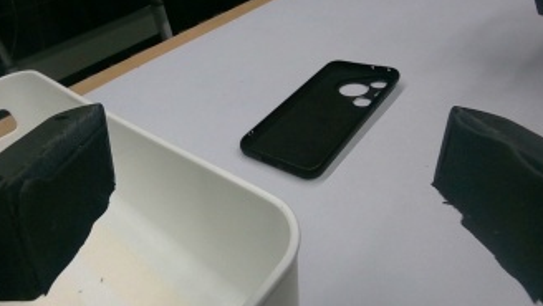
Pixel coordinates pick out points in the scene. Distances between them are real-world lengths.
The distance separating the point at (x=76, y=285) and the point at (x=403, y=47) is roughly 16 inches.
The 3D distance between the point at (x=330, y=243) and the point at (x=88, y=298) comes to 6 inches.
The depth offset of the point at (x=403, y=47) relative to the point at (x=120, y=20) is -52 inches.
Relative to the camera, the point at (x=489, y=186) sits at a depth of 3 inches.
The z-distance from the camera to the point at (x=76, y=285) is 9 inches.
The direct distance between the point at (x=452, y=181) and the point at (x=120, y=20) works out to 78 inches.
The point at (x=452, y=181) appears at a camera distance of 4 inches.
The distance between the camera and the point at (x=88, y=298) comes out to 8 inches.
